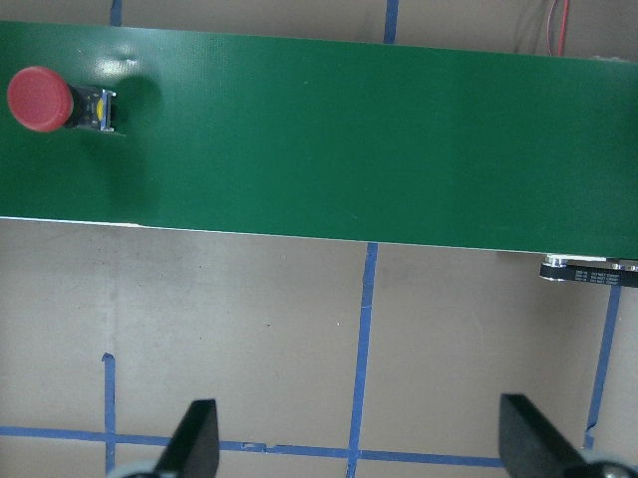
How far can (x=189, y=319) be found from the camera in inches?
17.36

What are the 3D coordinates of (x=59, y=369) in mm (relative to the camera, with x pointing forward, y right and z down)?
(447, -254, 126)

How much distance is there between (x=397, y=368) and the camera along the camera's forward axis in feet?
1.48

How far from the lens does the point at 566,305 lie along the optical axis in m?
0.44

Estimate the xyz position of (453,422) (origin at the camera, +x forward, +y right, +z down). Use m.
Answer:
(0.459, 0.132, 0.181)

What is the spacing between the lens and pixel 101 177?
0.35 m

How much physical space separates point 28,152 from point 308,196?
0.21m

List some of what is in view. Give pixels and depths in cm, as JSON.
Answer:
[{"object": "red button", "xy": [38, 98], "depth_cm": 28.3}]

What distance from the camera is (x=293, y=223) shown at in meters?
0.35

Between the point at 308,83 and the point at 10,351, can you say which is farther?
the point at 10,351

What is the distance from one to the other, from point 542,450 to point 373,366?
341 millimetres

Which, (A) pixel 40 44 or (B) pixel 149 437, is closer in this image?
(A) pixel 40 44

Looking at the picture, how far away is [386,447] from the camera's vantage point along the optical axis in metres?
0.46

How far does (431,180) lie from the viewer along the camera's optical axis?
35.0cm

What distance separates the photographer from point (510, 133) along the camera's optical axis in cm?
34.4

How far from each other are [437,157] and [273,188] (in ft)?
0.41

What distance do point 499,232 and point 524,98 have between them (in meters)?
0.10

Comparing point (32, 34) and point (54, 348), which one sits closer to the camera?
point (32, 34)
